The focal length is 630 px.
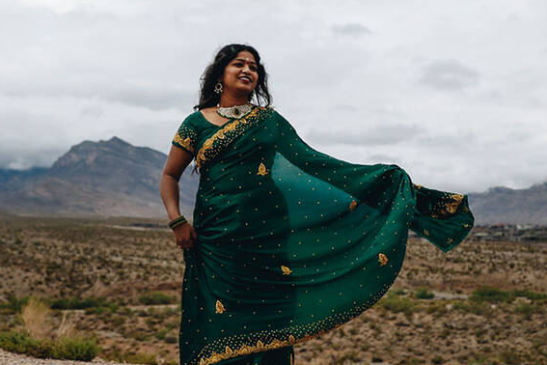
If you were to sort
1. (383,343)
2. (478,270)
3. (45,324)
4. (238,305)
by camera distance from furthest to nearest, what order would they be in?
(478,270), (383,343), (45,324), (238,305)

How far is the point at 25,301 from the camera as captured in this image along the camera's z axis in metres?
22.1

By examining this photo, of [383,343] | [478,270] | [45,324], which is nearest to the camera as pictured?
[45,324]

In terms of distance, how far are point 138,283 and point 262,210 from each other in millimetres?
27999

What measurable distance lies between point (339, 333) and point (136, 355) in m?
8.41

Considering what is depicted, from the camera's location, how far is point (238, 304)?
458 cm

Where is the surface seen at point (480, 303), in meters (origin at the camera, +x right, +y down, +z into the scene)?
(8.02, 4.67, 24.54)

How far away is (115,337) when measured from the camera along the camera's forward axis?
17.4 meters

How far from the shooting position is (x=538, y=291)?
30.7m

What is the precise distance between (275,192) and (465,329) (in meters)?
16.1

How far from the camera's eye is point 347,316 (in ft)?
14.9

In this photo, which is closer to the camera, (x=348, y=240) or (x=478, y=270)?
(x=348, y=240)

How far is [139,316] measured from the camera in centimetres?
2130

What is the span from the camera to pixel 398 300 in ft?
83.6

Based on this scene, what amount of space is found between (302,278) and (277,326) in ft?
1.25

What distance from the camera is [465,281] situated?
3490cm

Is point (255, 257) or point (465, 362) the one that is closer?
point (255, 257)

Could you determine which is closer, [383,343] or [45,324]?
[45,324]

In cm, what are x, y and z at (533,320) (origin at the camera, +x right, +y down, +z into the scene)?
(853, 451, 2086)

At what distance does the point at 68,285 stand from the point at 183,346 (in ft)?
88.8

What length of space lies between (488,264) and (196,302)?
41.4 meters

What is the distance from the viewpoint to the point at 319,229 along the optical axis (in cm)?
479

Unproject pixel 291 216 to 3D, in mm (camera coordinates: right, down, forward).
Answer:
(140, 256, 4744)
